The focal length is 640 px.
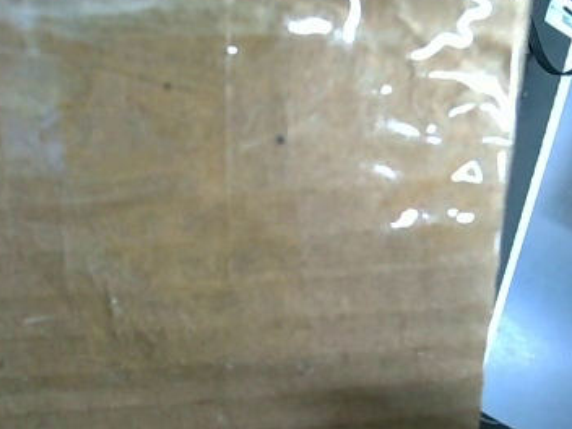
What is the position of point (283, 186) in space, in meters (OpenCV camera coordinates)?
(0.000, -0.002, 0.054)

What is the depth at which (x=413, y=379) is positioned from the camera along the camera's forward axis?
0.198 ft

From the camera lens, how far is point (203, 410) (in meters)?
0.06

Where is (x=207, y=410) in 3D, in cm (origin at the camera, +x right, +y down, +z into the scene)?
(-0.7, 1.9, 5.9)

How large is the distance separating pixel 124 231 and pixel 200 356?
0.045ft

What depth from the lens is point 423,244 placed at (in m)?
0.06

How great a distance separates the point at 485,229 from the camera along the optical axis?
57mm

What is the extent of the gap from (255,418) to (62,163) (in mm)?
29

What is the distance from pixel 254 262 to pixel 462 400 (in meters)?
0.03

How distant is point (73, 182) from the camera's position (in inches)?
2.03

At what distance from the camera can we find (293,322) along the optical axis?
5.7 cm

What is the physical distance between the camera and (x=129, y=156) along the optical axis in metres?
0.05

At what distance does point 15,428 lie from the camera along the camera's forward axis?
0.189 ft

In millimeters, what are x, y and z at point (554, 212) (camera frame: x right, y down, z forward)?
(208, -1, 502)

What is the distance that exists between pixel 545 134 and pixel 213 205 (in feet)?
1.61

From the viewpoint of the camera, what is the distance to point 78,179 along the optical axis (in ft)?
0.17

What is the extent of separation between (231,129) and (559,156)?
0.50 metres
